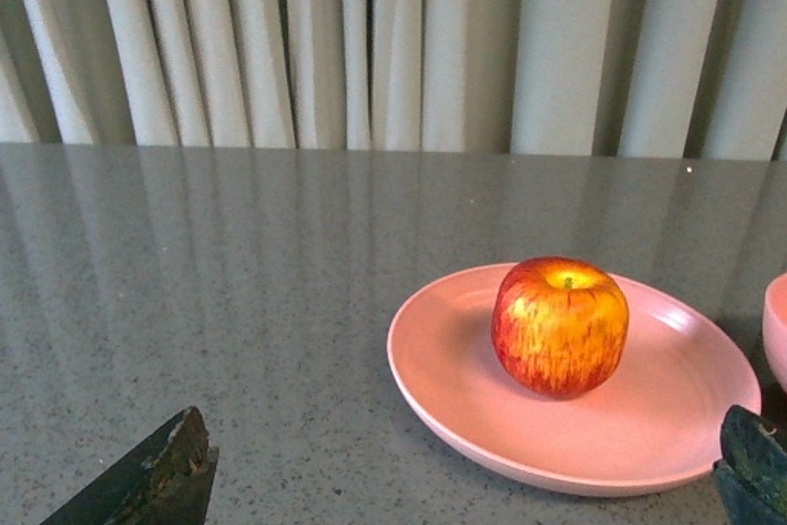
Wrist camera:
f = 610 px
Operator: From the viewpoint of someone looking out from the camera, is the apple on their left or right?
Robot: right
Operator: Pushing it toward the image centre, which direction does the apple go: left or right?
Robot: left
